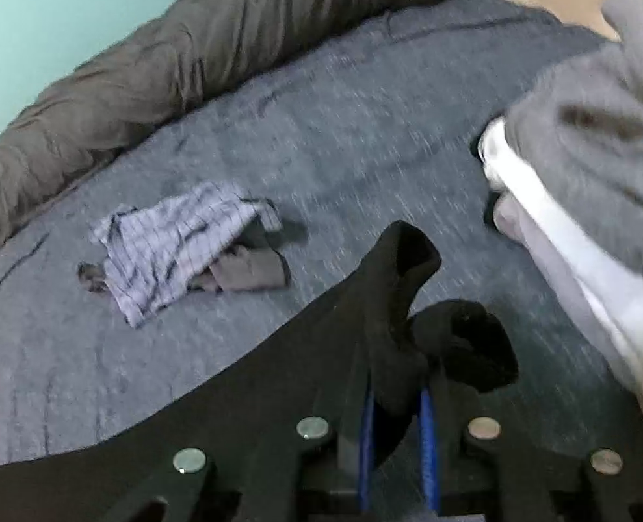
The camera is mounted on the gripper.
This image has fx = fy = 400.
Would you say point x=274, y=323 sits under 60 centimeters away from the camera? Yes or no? Yes.
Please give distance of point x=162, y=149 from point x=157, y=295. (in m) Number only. 0.347
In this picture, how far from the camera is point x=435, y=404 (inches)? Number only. 3.2
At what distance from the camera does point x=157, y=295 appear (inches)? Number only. 16.4
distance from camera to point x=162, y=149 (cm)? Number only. 65.5
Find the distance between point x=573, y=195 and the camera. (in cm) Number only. 17.4
